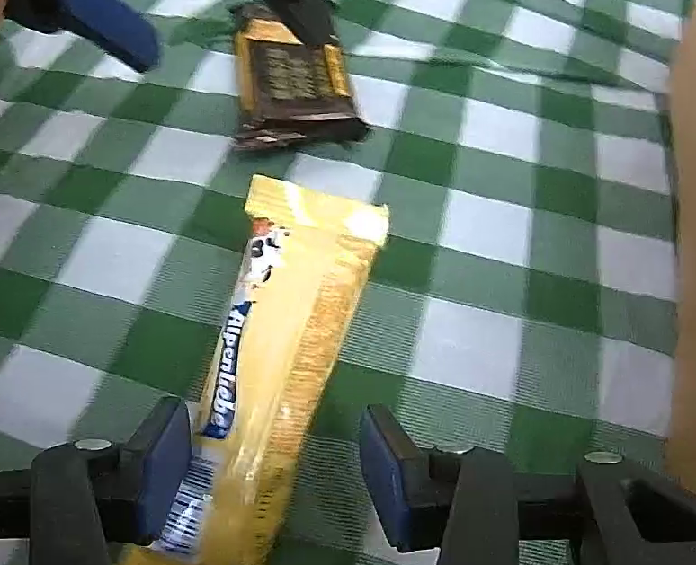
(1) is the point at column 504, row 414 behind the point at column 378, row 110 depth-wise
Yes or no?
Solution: No
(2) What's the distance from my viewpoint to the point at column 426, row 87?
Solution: 30 cm
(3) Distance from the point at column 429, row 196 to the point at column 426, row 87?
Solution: 7 cm
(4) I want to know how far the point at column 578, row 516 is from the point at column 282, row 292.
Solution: 8 cm
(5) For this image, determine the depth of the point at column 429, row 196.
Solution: 26 cm
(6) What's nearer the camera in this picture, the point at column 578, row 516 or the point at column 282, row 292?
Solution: The point at column 578, row 516
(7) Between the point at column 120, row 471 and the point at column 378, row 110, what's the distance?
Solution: 23 cm
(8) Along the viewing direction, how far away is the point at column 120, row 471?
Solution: 9 cm
